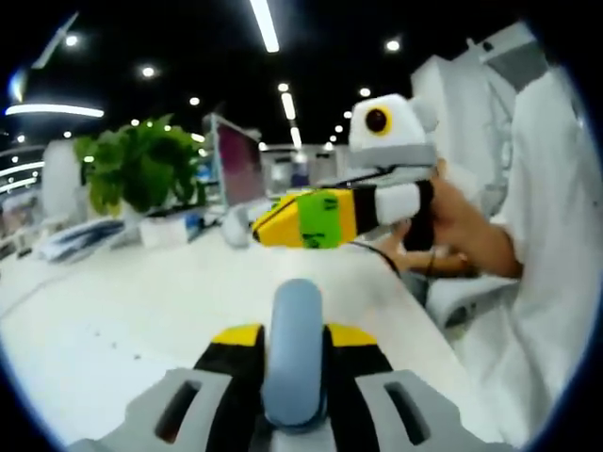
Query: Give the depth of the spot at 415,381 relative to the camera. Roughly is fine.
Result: 5 cm, roughly.
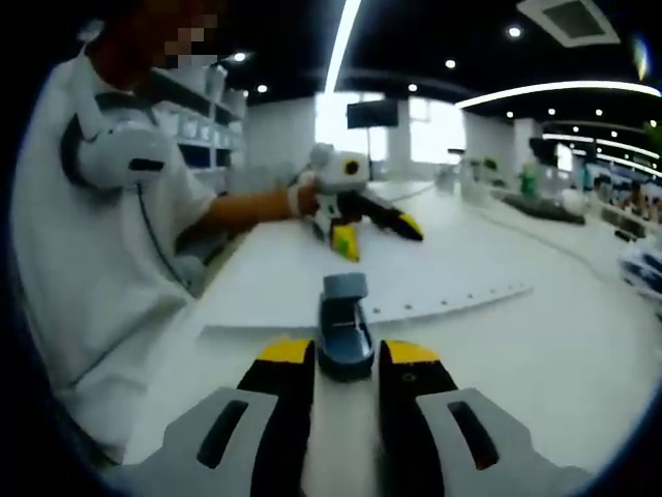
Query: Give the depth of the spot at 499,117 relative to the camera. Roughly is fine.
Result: 384 cm, roughly.
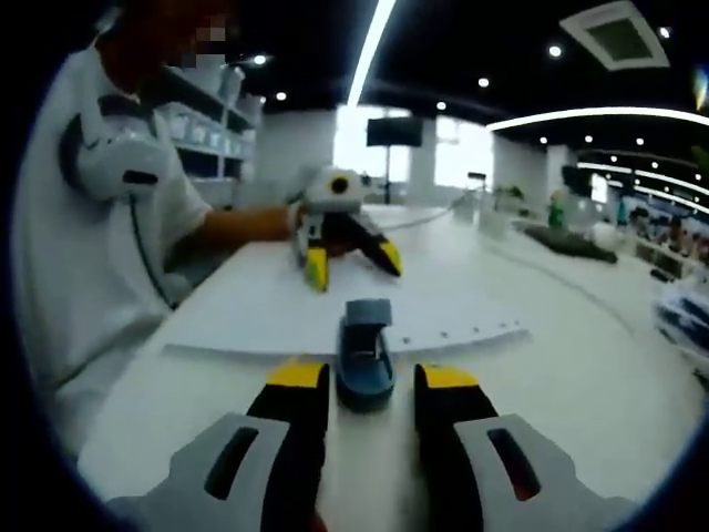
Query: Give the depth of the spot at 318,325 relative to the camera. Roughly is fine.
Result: 18 cm, roughly.
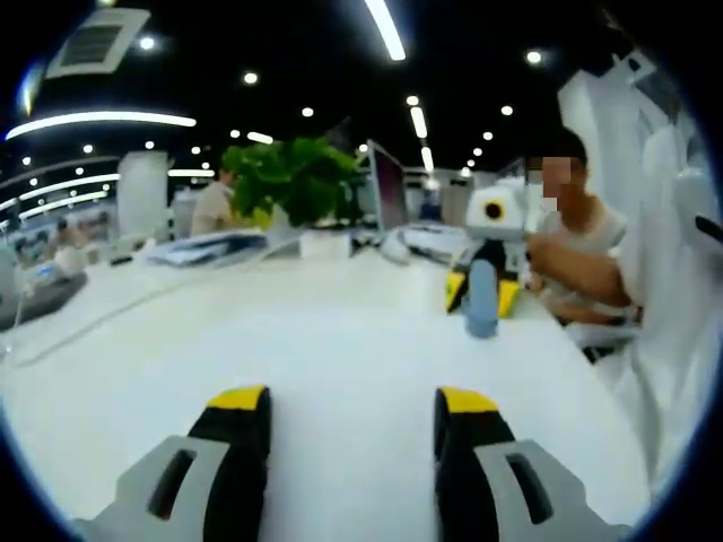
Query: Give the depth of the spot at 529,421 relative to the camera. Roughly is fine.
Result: 9 cm, roughly.
